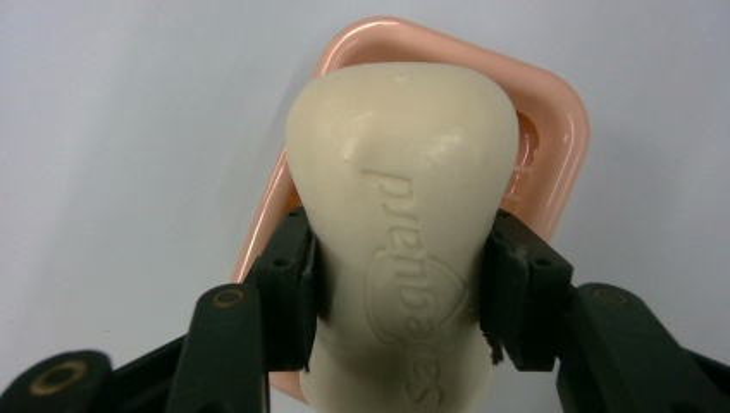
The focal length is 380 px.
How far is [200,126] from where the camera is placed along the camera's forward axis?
15.9 centimetres

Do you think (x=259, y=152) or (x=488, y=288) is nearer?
(x=488, y=288)

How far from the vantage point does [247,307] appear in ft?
0.216

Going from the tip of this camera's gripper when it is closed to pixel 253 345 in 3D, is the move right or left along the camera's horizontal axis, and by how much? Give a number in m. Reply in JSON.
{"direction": "left", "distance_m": 0.027}

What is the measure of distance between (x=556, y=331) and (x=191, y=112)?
0.510ft

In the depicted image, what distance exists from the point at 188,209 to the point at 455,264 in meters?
0.124

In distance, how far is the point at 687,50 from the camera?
0.136m

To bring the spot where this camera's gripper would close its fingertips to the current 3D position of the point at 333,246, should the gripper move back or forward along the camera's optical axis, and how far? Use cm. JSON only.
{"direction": "back", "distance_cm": 3.2}

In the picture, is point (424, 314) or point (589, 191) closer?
point (424, 314)

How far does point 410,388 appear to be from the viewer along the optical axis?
0.084 m

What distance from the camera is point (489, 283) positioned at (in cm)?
8.5

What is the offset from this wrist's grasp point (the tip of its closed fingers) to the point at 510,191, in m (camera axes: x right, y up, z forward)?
(0.039, 0.012, 0.012)

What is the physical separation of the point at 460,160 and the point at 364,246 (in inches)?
1.03

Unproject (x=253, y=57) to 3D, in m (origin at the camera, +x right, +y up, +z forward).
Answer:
(-0.047, 0.063, 0.156)

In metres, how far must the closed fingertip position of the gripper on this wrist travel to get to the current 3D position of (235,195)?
0.078

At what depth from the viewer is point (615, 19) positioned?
13.9cm

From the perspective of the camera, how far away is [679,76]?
13.6 centimetres

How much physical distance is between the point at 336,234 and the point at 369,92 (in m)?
0.031

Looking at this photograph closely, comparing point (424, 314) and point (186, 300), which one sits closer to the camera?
point (424, 314)

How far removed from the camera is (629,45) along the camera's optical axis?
13.8 cm

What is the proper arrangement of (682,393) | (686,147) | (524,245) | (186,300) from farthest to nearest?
(186,300), (686,147), (524,245), (682,393)

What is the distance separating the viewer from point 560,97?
110mm

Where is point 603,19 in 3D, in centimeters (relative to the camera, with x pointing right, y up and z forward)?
(8.9, 7.0, 13.9)

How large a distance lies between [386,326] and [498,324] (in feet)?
0.080

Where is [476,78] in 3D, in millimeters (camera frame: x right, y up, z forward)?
(24, 28, 80)

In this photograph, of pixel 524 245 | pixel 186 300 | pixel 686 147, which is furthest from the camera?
pixel 186 300

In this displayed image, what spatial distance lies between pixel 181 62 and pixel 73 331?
0.423 feet
